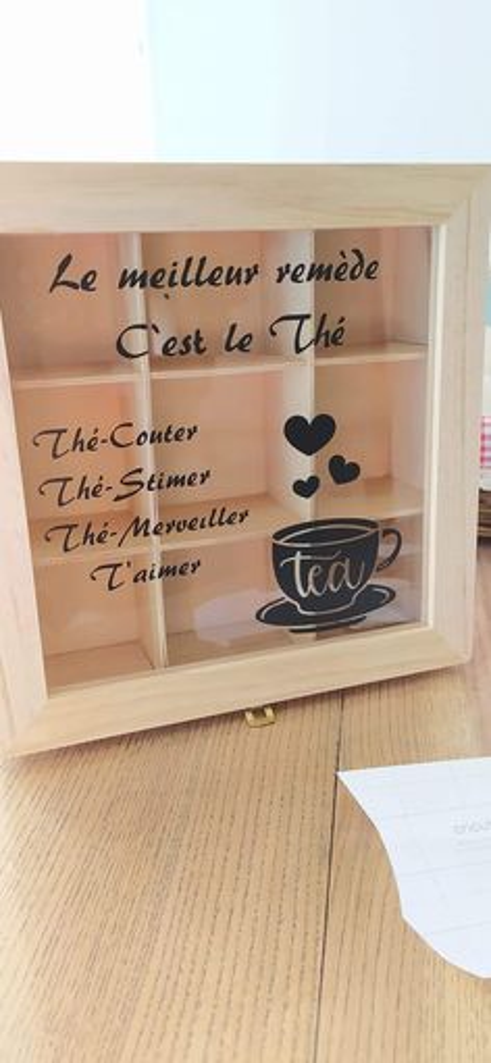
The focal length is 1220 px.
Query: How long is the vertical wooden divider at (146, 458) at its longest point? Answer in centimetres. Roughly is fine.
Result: The longest measurement of the vertical wooden divider at (146, 458) is around 20 centimetres.
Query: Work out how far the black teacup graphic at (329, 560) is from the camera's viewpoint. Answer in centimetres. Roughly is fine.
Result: The depth of the black teacup graphic at (329, 560) is 56 centimetres.
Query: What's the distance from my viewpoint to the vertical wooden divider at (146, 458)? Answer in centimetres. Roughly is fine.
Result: From where the picture was taken, the vertical wooden divider at (146, 458) is about 53 centimetres away.
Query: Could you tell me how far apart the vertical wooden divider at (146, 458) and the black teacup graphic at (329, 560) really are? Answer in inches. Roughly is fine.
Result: The segment joining the vertical wooden divider at (146, 458) and the black teacup graphic at (329, 560) has a length of 4 inches.
